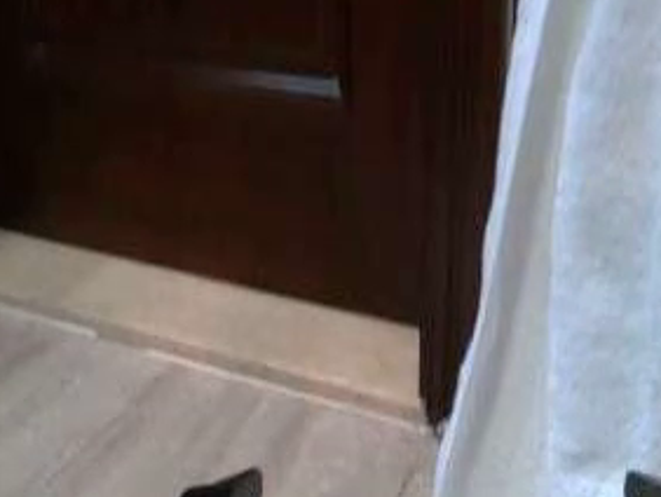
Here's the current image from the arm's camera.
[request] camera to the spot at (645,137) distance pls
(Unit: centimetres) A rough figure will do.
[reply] 30
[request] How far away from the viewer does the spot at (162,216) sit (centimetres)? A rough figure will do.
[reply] 91
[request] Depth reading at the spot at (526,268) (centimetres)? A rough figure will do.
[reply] 35
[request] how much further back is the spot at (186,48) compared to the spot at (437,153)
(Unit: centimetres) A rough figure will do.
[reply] 23
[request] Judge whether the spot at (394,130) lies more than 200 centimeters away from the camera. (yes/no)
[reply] No
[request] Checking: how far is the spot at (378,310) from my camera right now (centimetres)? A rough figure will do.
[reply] 81
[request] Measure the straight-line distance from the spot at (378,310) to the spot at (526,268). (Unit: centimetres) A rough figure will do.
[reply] 46
